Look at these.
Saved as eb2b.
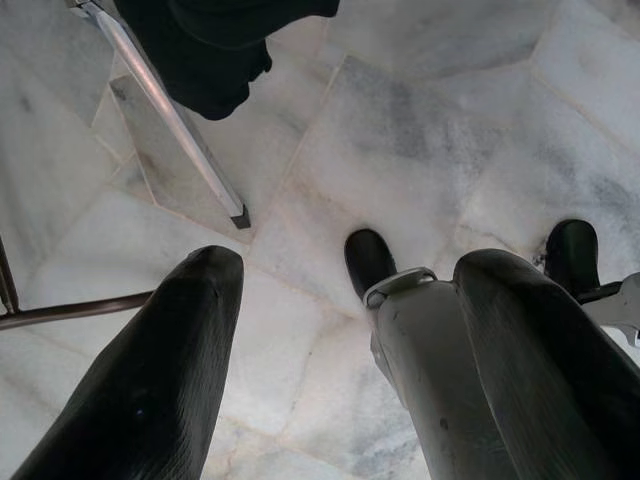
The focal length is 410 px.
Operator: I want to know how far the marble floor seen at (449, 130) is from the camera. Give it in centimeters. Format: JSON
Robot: {"value_cm": 59.7}
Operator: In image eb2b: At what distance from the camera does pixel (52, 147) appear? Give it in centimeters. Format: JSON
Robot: {"value_cm": 63.0}
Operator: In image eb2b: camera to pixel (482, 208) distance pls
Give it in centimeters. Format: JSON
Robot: {"value_cm": 60.4}
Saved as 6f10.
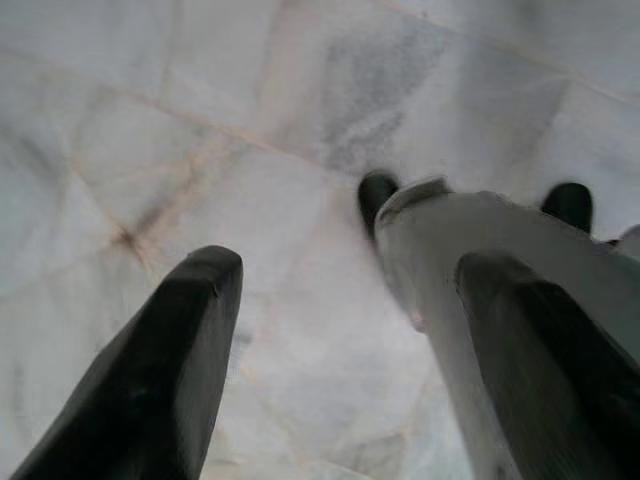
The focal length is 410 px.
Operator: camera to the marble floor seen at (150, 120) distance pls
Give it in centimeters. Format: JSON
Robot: {"value_cm": 60.3}
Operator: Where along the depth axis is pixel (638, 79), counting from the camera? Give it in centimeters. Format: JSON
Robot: {"value_cm": 54.8}
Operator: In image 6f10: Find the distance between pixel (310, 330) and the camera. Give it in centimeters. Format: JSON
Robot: {"value_cm": 63.8}
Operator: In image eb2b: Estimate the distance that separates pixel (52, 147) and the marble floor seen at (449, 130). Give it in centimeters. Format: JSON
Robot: {"value_cm": 61.3}
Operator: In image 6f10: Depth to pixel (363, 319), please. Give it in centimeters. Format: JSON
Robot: {"value_cm": 63.0}
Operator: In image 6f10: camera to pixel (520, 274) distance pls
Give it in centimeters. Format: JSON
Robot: {"value_cm": 8.2}
